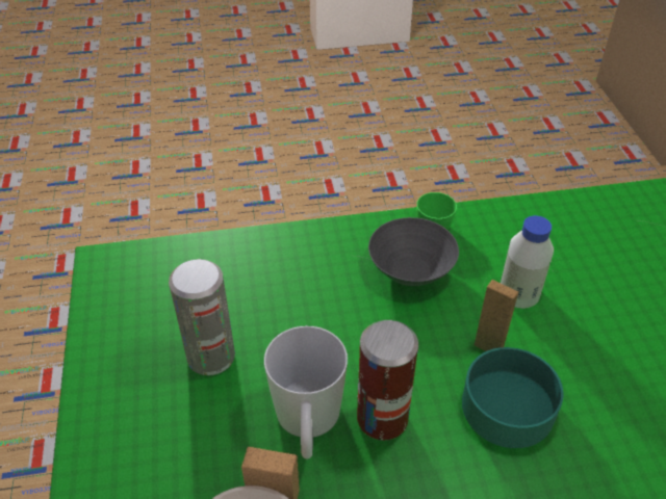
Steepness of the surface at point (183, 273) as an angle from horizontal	0°
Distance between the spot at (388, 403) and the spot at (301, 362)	11.8 centimetres
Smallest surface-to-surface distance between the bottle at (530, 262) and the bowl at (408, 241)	5.4 centimetres
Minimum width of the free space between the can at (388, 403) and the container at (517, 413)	5.9 centimetres
